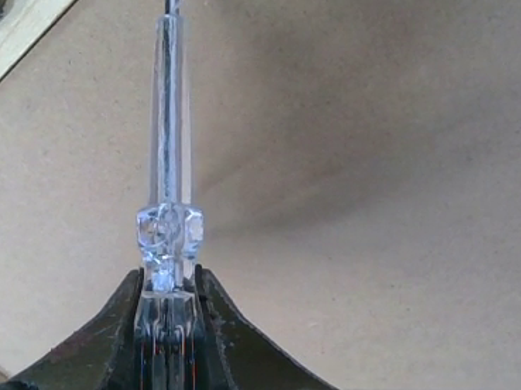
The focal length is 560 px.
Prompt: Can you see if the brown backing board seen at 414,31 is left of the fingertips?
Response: No.

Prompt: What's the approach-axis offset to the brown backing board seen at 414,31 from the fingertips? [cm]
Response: 2.0 centimetres.

